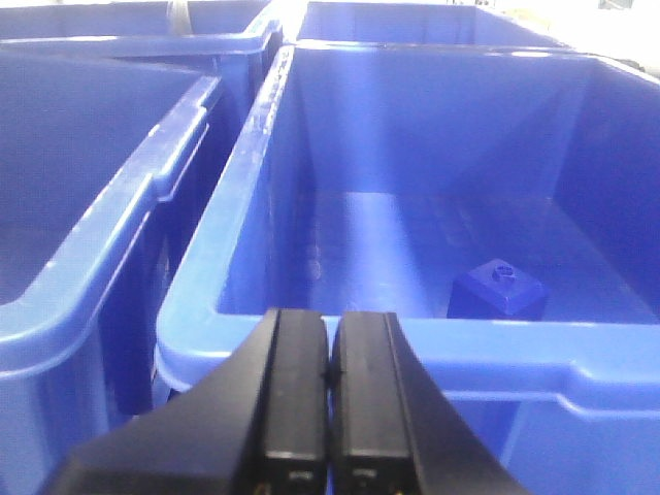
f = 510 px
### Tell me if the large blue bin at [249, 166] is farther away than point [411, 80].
nope

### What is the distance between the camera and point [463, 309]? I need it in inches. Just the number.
13.6

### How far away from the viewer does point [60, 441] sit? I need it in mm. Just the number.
176

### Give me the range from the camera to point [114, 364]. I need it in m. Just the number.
0.206

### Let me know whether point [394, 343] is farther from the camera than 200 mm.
nope

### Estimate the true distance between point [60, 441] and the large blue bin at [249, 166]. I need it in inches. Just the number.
5.6

